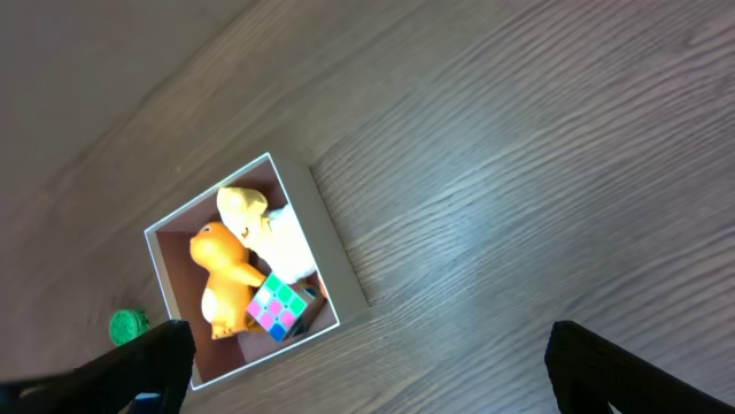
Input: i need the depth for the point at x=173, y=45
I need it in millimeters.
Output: 543 millimeters.
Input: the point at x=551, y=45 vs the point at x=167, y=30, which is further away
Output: The point at x=167, y=30.
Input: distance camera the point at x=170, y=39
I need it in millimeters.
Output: 535 millimeters.
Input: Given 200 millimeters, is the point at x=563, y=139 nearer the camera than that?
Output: No.
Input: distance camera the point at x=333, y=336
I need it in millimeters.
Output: 446 millimeters.
